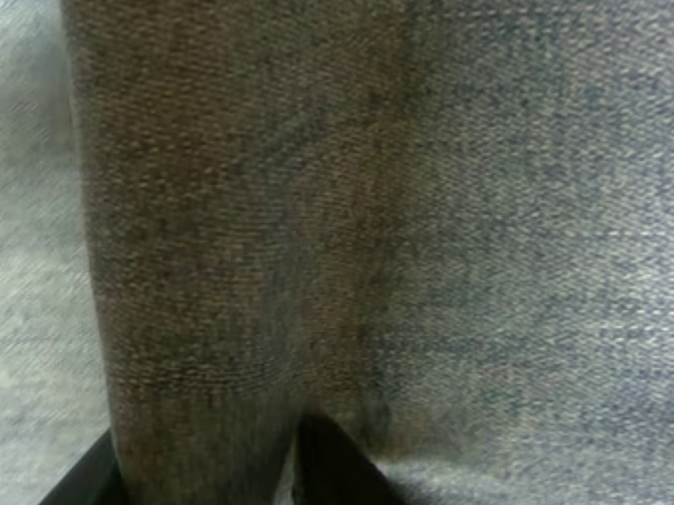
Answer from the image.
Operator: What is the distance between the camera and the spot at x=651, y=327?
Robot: Depth: 12.6 cm.
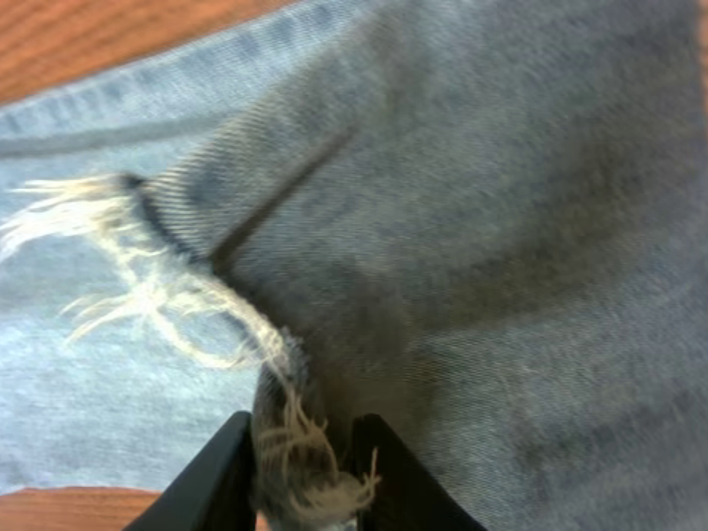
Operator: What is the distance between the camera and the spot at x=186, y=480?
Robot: Depth: 6.3 cm.
